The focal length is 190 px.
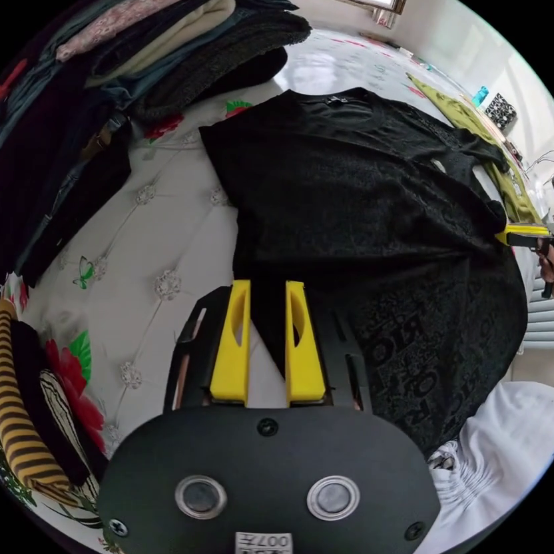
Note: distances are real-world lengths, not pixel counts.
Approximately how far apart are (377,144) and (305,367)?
285mm

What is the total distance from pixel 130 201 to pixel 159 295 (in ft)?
0.44

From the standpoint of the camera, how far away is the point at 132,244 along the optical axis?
167 mm

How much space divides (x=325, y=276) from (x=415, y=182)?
0.614 feet

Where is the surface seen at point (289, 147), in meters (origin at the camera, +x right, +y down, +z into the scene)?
(0.015, -0.150, 0.188)

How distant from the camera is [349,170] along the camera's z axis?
0.19 meters

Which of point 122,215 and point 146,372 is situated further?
point 122,215

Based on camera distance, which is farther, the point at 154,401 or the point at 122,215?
the point at 122,215

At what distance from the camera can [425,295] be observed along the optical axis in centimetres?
16.4

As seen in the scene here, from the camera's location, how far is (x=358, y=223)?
0.17 metres

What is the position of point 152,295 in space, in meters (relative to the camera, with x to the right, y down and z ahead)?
(-0.121, 0.018, 0.158)

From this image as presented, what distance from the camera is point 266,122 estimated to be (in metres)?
0.19

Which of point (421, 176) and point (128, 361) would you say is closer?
point (128, 361)

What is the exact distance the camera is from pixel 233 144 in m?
0.19

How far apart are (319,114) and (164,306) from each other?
31.4 centimetres

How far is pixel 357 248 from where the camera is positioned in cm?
16.7

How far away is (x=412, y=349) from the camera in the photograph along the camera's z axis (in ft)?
0.50

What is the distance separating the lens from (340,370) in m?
0.07

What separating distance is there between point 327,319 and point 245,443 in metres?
0.07

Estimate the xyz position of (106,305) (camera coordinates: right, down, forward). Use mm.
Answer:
(-188, 31, 152)

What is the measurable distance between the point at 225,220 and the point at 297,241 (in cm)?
7.3
